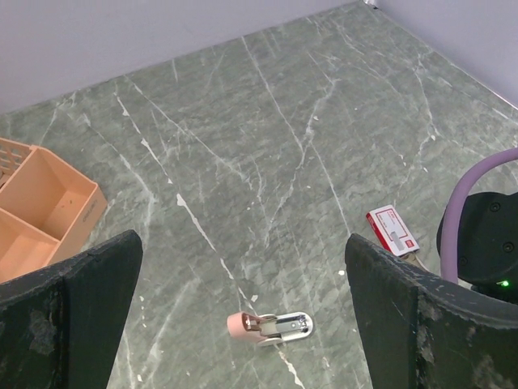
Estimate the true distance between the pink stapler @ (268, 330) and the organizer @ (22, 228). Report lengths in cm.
29.0
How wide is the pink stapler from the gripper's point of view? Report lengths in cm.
3.0
